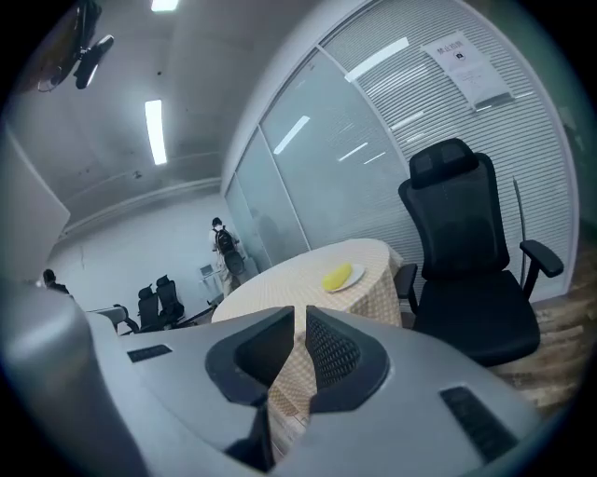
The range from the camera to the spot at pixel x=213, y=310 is 2.5 m.
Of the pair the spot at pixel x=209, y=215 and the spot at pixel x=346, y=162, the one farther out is the spot at pixel x=209, y=215.
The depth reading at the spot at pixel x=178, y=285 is 2.3 m.
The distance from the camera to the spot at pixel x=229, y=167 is 2.3 m.
